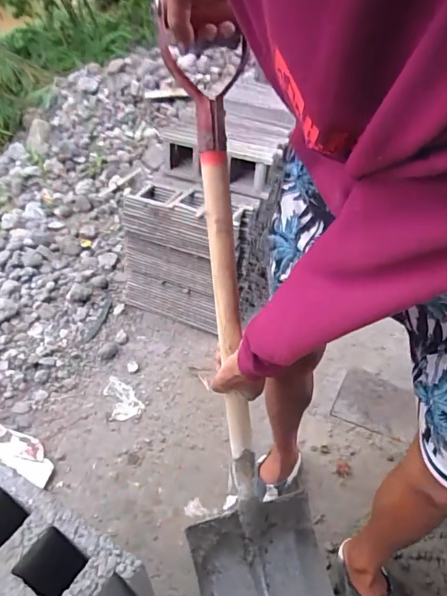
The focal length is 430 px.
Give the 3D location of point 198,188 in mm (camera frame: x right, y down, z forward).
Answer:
(-77, -336, 1375)

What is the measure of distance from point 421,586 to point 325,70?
100.4cm

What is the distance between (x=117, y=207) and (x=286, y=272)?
1.699 metres

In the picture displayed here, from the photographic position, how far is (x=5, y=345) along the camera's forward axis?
1.392 m

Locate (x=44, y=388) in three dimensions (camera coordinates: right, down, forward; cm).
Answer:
(-53.0, 26.8, 126.0)

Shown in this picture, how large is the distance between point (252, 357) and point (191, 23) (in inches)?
15.76

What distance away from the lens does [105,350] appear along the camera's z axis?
1368 millimetres

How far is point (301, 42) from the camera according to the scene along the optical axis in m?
0.212

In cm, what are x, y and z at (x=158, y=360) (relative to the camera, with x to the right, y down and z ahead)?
(-20.0, 19.5, 130.9)

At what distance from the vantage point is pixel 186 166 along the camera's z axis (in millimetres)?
1439

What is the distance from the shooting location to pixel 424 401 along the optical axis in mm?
504

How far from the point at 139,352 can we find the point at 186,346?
0.487ft

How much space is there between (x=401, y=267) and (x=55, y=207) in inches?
84.78

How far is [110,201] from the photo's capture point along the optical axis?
7.152ft

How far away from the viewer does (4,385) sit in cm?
126.6

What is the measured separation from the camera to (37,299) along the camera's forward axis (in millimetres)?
1584

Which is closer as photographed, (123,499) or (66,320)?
(123,499)

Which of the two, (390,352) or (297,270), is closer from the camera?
(297,270)

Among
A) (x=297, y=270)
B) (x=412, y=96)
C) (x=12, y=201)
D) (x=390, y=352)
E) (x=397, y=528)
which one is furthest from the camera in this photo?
(x=12, y=201)

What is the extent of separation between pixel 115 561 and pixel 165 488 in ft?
1.675

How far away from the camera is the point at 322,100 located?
0.220 metres

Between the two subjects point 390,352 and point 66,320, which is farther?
point 66,320

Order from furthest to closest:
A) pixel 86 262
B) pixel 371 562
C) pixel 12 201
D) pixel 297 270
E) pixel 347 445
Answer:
pixel 12 201
pixel 86 262
pixel 347 445
pixel 371 562
pixel 297 270
